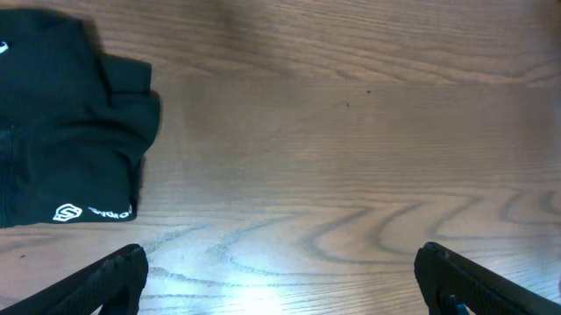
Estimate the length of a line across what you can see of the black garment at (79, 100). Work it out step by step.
Actual size ≈ 20.1 cm
Edge pixels: (79, 21), (79, 221)
Size in pixels = 221 − 21 = 200 px
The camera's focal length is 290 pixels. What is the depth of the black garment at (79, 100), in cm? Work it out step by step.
Distance from the camera = focal length × actual size ÷ size in pixels = 290 × 20.1 ÷ 200 = 29.1 cm
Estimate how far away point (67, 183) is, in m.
0.255
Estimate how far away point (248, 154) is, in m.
0.355
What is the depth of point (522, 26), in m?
0.486
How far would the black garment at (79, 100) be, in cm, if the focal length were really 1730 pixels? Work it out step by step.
Distance from the camera = focal length × actual size ÷ size in pixels = 1730 × 20.1 ÷ 200 = 173.9 cm
